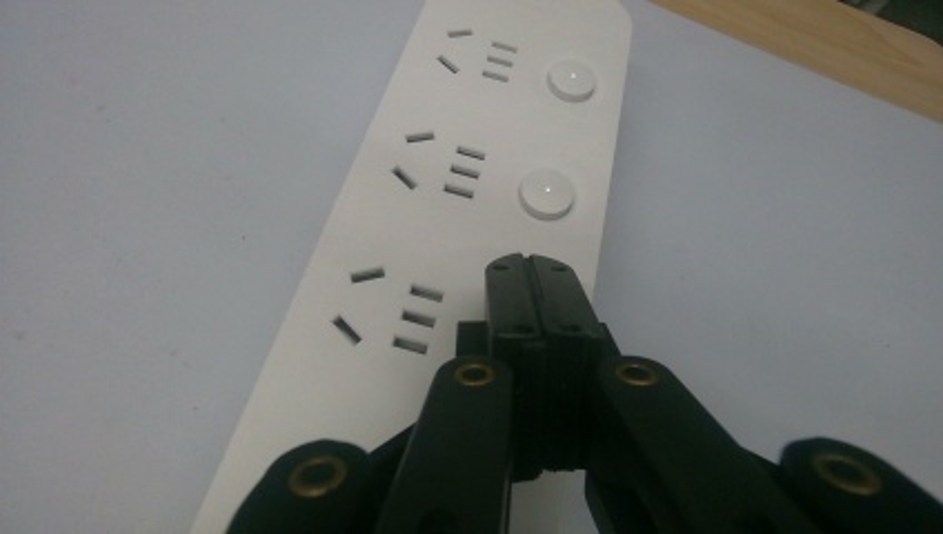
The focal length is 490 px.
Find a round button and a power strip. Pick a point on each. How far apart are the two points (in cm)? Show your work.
Round button: at (548, 194), depth ≈ 12.6 cm
Power strip: at (477, 183), depth ≈ 12.6 cm
Offset across the image ≈ 1.9 cm
Depth offset = 12.6 - 12.6 = 0.0 cm
Total distance = √(offset across the image² + depth offset²) = √(1.9² + 0.0²) = 1.9 cm
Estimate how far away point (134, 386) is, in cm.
12.2
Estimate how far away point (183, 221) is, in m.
0.142
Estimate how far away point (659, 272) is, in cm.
15.6
